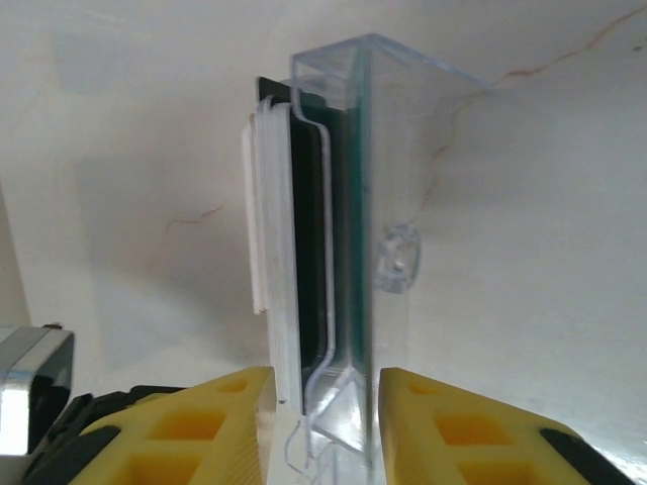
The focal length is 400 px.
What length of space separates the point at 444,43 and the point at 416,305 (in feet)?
0.39

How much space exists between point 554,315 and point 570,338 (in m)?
0.01

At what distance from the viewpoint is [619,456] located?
15.4cm

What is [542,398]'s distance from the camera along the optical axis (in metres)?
0.17

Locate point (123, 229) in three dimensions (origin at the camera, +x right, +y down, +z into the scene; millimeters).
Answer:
(-179, -12, 358)

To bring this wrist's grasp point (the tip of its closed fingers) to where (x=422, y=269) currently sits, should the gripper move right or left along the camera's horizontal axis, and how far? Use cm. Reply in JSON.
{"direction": "right", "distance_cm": 4.6}

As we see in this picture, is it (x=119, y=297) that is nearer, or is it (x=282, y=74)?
(x=282, y=74)

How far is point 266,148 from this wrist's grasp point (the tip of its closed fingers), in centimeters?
5.9

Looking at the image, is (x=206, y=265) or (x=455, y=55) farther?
(x=206, y=265)

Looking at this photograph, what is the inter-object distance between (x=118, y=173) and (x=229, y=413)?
33.2 cm

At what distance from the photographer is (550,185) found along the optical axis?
150mm

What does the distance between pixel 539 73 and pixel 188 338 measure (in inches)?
11.75

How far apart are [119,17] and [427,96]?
26.0cm

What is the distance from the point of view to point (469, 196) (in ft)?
0.55

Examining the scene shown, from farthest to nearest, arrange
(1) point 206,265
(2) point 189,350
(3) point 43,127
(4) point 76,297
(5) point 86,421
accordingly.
1. (4) point 76,297
2. (3) point 43,127
3. (2) point 189,350
4. (1) point 206,265
5. (5) point 86,421

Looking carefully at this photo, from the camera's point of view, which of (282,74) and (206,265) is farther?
(206,265)

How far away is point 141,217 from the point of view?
33.5 cm

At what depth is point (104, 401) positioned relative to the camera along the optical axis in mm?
224

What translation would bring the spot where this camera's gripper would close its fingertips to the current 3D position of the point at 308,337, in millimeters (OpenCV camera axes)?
(-5, -8, 12)

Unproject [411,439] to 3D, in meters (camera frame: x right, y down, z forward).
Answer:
(0.014, 0.031, 0.063)

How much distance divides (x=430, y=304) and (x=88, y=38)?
35.1cm

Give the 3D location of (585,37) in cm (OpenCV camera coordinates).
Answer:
(9.1, -7.0, 13.5)

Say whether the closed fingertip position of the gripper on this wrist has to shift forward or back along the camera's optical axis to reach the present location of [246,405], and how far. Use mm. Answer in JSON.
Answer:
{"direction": "back", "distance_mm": 23}

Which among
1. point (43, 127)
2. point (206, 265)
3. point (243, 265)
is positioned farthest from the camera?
point (43, 127)

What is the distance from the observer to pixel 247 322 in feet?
0.91

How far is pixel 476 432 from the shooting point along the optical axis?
70 millimetres

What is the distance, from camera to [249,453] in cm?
6.7
